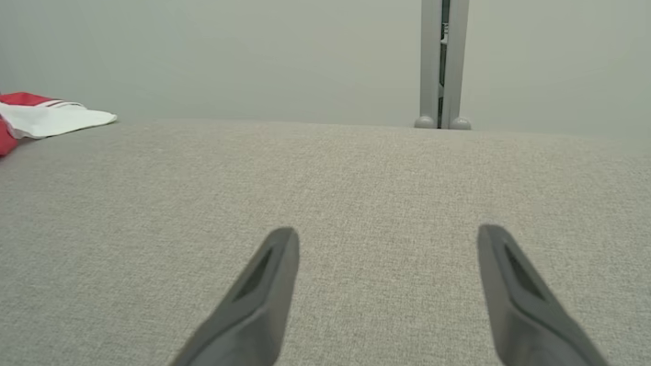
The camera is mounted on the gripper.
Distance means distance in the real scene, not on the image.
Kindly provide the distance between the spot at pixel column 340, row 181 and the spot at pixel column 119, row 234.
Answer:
7 inches
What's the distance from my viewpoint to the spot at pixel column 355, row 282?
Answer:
11 inches
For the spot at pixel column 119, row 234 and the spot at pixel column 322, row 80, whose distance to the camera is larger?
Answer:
The spot at pixel column 322, row 80
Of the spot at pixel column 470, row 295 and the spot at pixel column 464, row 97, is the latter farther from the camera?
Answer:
Yes
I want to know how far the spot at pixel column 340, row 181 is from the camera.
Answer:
16 inches
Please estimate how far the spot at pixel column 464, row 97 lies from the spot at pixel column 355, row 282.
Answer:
26 inches
